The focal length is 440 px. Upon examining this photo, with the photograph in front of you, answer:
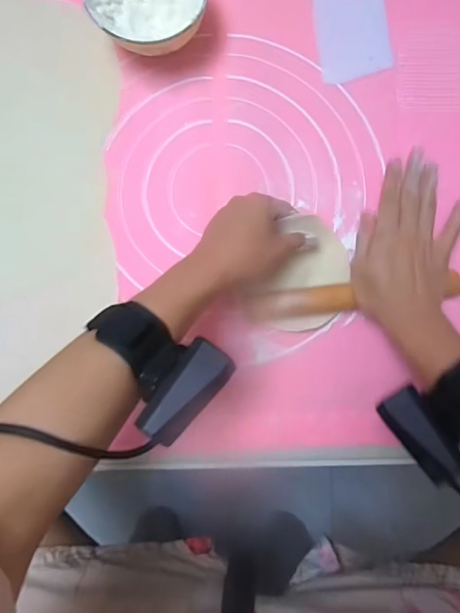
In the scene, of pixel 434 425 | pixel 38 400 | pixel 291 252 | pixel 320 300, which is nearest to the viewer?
pixel 38 400

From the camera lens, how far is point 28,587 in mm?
472

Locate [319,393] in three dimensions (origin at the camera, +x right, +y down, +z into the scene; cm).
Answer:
(8.9, 8.2, 43.7)

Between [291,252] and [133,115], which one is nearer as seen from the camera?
[291,252]

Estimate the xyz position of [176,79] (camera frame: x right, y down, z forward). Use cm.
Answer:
(-5.8, -24.4, 44.6)

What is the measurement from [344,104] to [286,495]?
0.726 m

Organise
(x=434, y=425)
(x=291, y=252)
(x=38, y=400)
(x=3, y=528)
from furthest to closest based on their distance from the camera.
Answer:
1. (x=291, y=252)
2. (x=434, y=425)
3. (x=38, y=400)
4. (x=3, y=528)

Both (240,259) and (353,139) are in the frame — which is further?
(353,139)

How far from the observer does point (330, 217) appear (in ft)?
1.428

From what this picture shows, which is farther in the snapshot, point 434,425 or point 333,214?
point 333,214

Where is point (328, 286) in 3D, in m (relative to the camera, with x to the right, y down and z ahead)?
(0.096, -0.021, 0.417)

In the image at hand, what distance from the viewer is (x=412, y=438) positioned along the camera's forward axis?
339 mm

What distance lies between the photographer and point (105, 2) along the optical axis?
0.407 m

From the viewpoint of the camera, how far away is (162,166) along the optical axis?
447 millimetres

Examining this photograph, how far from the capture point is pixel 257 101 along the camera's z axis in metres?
0.443

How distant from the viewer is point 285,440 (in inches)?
17.10

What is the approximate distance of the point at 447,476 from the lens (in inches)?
12.89

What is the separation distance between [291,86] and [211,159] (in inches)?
4.72

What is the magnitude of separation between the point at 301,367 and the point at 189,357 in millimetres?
165

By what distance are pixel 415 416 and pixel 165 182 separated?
1.043ft

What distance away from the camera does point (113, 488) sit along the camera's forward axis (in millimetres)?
881

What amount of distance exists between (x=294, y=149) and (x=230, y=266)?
18.4 centimetres

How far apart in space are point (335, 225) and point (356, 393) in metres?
0.167
